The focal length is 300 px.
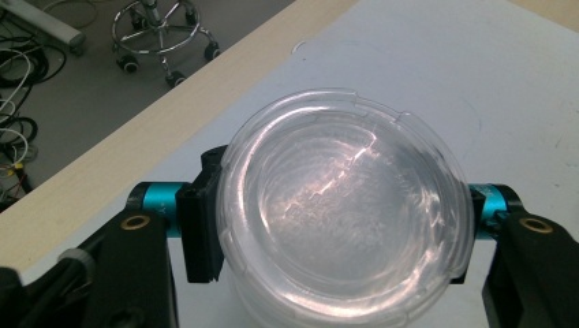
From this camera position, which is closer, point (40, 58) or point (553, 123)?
point (553, 123)

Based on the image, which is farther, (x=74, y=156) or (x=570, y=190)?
(x=74, y=156)

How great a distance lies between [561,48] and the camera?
0.345 m

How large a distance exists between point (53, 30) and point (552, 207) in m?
1.525

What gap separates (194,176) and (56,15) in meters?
1.509

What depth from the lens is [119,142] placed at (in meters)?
0.290

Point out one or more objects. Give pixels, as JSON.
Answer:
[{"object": "clear round lid", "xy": [342, 198]}]

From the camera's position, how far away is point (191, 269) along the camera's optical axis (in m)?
0.083

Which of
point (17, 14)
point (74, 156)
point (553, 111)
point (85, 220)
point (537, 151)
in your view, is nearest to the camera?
point (85, 220)

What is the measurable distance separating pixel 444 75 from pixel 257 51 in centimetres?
21.3

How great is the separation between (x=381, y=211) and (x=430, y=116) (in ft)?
0.797

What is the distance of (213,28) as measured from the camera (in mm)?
1248

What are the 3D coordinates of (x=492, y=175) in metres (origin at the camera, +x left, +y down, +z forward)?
(-0.184, 0.011, 0.267)

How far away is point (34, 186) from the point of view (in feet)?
3.039

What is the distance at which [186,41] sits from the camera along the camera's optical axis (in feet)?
3.492

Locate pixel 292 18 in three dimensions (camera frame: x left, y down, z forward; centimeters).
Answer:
(-0.4, -18.8, 38.3)

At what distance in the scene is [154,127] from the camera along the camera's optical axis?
0.300 meters

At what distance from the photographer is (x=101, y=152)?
28.5 centimetres
